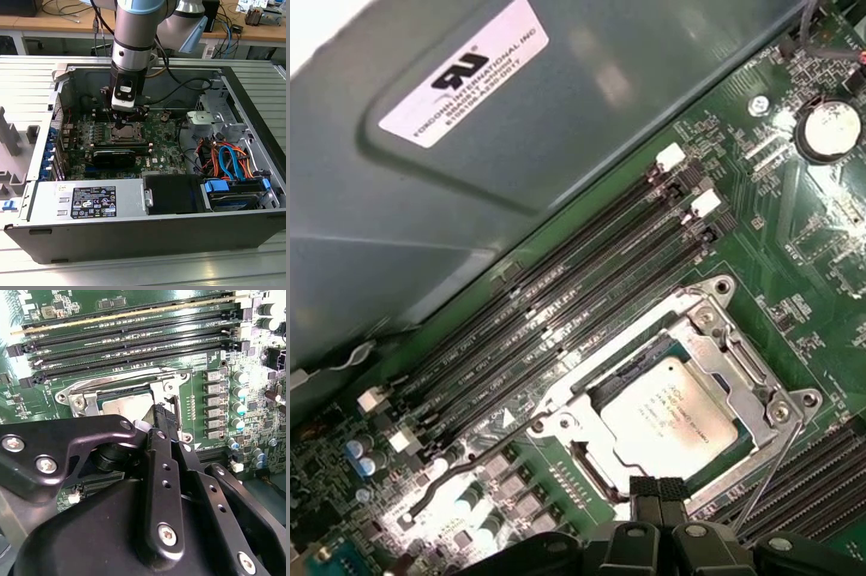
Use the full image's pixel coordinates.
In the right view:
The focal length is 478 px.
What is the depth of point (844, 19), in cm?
17.4
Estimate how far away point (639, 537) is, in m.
0.102
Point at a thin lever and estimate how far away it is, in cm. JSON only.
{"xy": [769, 475], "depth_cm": 17.3}
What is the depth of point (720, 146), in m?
0.181
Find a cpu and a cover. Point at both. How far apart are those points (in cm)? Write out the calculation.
Cpu: at (668, 415), depth: about 18.3 cm
Cover: at (723, 346), depth: about 18.2 cm
Gap across the image: about 3.4 cm
Depth gap = 18.3 - 18.2 = 0.1 cm
Distance = sqrt(gap across the image^2 + depth gap^2) = sqrt(3.4^2 + 0.1^2) = 3.4 cm
